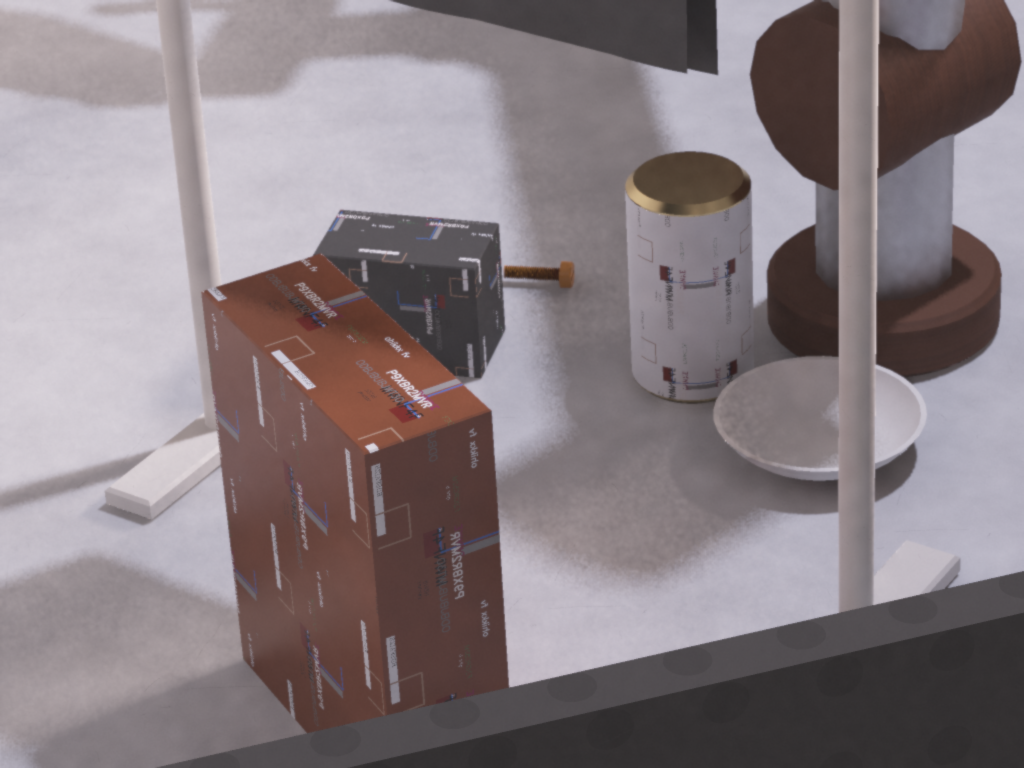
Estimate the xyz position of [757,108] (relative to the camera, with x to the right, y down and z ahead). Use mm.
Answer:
(130, -146, 1812)

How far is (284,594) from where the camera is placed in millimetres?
1567

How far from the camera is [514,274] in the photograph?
1936mm

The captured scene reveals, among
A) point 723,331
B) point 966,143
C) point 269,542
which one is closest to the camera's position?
point 269,542

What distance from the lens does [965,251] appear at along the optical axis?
1.878 m

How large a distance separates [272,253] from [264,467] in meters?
0.462

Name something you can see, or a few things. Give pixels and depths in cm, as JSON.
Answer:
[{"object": "bowl", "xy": [804, 416], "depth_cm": 180.3}]

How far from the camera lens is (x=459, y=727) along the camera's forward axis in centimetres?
100.9

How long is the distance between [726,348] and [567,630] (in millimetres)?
221

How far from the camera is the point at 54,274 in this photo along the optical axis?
197.7 cm

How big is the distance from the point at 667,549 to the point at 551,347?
20.6 cm

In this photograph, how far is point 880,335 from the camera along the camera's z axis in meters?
1.819

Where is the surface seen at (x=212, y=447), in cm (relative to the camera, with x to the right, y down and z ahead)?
(-15.7, 3.3, 179.1)

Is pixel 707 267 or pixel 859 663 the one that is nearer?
pixel 859 663

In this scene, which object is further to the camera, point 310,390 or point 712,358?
point 712,358

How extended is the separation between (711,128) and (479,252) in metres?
0.301

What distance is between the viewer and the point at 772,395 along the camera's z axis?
180.9cm

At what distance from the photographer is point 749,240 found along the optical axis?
1792 mm
